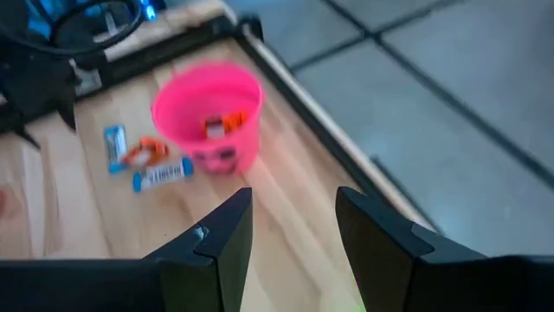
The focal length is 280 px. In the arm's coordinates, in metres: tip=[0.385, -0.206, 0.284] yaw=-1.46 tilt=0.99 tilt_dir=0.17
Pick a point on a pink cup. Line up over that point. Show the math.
Pink cup: at (216, 90)
Going straight down, the gripper lands at: (307, 308)
Gap right in the picture ≈ -0.122 m
Gap up in the picture ≈ 0.292 m
Picture right, in the arm's axes = (cos(yaw), sin(yaw)) = (cos(-1.46), sin(-1.46)) = (0.111, -0.994)
Picture up, in the arm's axes = (-sin(yaw), cos(yaw)) = (0.994, 0.111)
Move = gap right · picture right + gap up · picture up = -0.122 · (0.111, -0.994) + 0.292 · (0.994, 0.111) = (0.277, 0.154) m
Goal = tip + move = (0.385, -0.206) + (0.277, 0.154) = (0.662, -0.052) m
Distance to move = √(0.277² + 0.154²) = 0.317 m
Lined up to begin with (within 0.02 m)? 0.317 ≥ 0.02, so no
